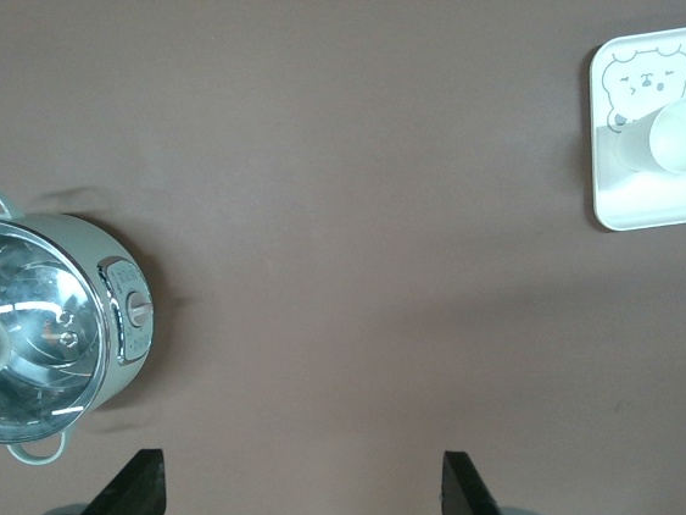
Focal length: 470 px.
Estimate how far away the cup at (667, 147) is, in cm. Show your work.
Actual span ≈ 7.1 cm
Edges: (667, 105), (667, 172)
Span in the image = 172 - 105 = 67 px
Depth = focal length × actual span / span in the image = 470 × 7.1 / 67 = 49.8 cm
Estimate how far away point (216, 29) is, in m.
0.56
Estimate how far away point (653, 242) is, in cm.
58.6
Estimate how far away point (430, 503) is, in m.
0.65
